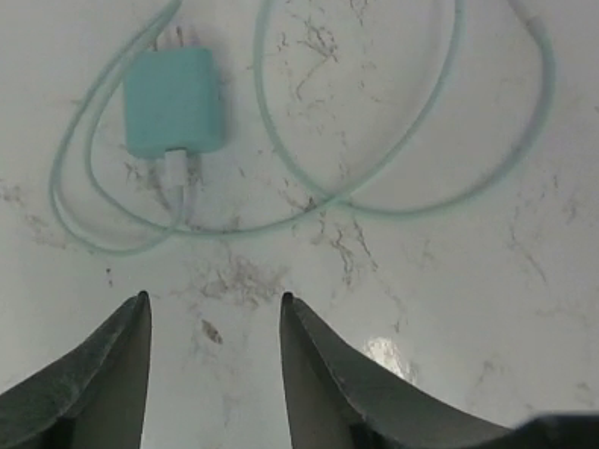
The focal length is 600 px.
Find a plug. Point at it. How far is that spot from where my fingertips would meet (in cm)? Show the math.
Where the fingertips would meet: pixel (214, 311), depth ≈ 14.9 cm
Plug: pixel (172, 94), depth ≈ 26.5 cm
Forward = object depth - fingertip depth = 26.5 - 14.9 = 11.6 cm
Right of the fingertips ≈ -2.0 cm
Down from the fingertips ≈ -8.0 cm
Total distance = √(forward² + right² + down²) = √(11.6² + (-2.0)² + (-8.0)²) = 14.2 cm
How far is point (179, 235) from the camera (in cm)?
27.8
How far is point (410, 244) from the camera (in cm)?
26.5
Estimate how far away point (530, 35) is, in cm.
26.5
